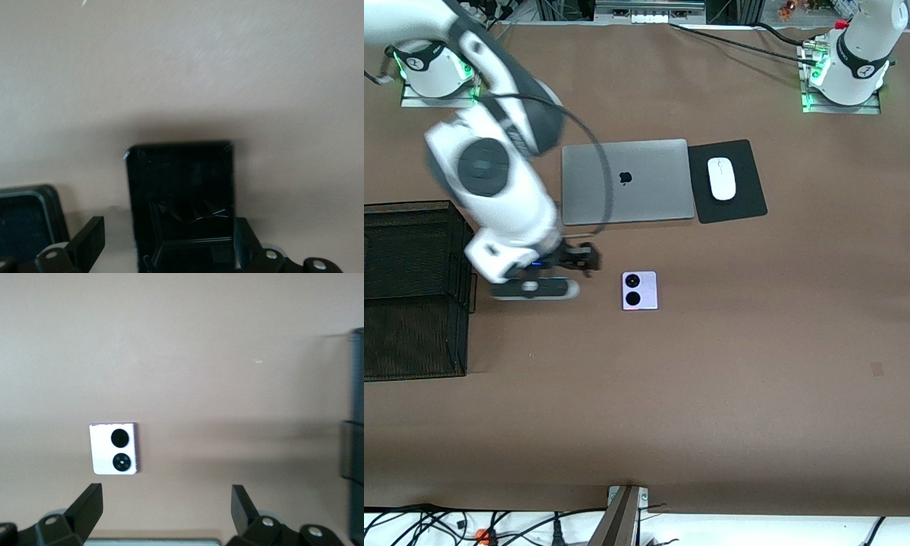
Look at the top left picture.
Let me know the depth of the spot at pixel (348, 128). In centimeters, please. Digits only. 14.1
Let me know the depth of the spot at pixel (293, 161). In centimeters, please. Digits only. 14.8
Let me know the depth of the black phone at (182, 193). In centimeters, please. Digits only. 14.4
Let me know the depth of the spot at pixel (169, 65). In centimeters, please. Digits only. 14.2
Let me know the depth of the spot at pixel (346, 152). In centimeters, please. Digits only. 14.4
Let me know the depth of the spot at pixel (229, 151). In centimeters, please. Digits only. 13.9
